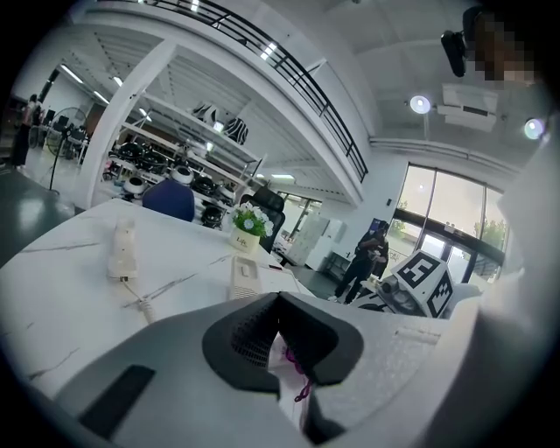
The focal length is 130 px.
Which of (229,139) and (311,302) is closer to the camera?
(311,302)

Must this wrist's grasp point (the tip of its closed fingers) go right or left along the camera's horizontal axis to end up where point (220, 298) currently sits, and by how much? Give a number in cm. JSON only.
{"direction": "left", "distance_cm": 12.0}

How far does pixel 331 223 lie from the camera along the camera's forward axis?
3884 mm

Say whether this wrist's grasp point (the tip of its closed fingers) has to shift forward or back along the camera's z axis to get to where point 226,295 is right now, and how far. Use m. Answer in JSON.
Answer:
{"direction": "forward", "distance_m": 0.134}

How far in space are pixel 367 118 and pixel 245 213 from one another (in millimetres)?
5022

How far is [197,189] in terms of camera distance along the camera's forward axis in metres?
1.648

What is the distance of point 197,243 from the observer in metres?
0.395

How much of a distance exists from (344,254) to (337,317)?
4107 mm

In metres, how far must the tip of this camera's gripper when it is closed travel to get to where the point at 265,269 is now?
0.195

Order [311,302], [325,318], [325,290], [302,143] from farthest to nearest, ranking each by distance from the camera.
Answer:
[325,290], [302,143], [311,302], [325,318]

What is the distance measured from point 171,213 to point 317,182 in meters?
4.144

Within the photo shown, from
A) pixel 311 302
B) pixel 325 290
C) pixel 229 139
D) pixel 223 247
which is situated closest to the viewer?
pixel 311 302

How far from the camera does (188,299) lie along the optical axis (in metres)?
0.185

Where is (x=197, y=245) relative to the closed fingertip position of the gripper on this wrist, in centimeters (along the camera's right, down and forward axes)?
(-26.4, 1.2, 27.3)

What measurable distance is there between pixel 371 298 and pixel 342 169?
327.2 cm

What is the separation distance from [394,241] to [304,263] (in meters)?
2.727

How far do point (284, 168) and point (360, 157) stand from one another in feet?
7.613

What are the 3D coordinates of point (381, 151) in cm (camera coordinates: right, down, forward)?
(353.7, -250.6, 350.5)

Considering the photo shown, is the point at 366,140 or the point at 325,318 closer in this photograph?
the point at 325,318

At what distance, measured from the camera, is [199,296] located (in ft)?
0.674

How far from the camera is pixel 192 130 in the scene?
161.2cm

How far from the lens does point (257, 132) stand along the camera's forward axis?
282.9cm

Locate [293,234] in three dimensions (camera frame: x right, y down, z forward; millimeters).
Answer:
(614, 356, 5060)

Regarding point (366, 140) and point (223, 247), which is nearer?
point (223, 247)

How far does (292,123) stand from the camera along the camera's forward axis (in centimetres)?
180.9

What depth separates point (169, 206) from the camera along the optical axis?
0.863 metres

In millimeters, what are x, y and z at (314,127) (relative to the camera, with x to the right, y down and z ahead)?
(656, -1737, 1993)
